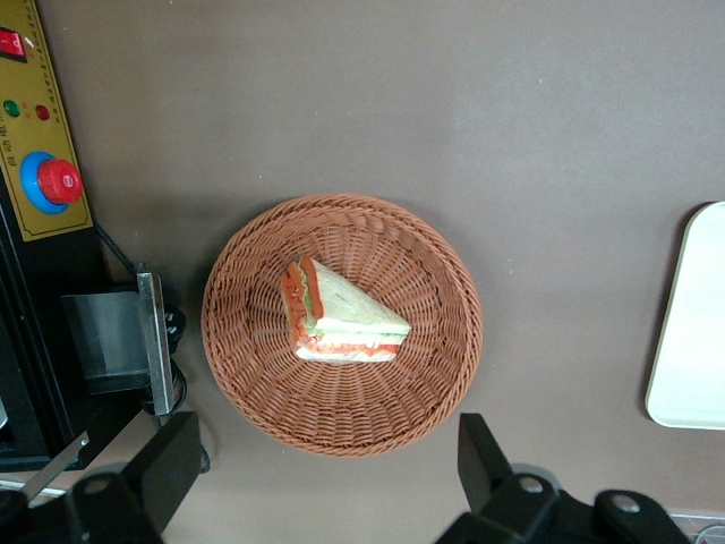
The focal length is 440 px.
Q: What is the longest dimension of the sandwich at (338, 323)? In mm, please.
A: Roughly 134 mm
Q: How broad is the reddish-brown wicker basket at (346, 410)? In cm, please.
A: Roughly 29.1 cm
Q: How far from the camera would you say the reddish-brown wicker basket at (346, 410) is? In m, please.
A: Roughly 0.522 m
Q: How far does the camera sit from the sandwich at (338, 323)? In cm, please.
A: Roughly 38.3 cm
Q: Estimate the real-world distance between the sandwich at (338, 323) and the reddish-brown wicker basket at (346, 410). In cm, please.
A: Roughly 18.3 cm
